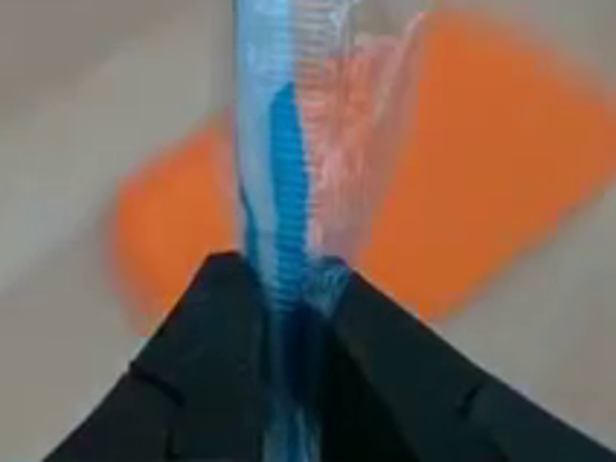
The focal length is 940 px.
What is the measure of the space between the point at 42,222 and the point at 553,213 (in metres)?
0.174

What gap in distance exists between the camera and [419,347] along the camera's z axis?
0.277ft

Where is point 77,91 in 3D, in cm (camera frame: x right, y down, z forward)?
(-8.4, -5.0, 33.2)

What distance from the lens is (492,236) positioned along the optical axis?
32.8 centimetres

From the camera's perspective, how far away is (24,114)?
321mm

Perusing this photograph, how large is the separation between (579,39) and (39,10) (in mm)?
222

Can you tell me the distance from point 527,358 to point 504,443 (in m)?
0.243

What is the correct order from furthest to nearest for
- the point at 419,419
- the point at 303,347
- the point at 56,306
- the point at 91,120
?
1. the point at 91,120
2. the point at 56,306
3. the point at 303,347
4. the point at 419,419

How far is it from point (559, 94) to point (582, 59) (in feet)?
0.094

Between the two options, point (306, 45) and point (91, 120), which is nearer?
point (306, 45)

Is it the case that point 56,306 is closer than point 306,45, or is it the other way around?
point 306,45

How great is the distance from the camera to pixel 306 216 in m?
0.101

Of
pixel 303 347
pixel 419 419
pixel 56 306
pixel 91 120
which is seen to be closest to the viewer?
pixel 419 419

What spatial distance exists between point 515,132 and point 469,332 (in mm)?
90

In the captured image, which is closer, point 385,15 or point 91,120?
point 385,15

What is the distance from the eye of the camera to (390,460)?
72 millimetres

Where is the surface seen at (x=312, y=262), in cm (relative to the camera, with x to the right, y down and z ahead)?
(0.0, 0.3, 10.1)

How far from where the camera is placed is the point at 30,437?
25.7 cm

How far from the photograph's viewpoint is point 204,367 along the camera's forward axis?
3.07 inches

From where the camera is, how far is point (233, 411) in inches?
2.80

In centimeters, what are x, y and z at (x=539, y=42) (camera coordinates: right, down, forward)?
(9.4, -7.8, 39.4)

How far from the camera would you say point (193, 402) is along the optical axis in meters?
0.072

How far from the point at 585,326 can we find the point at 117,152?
0.534ft
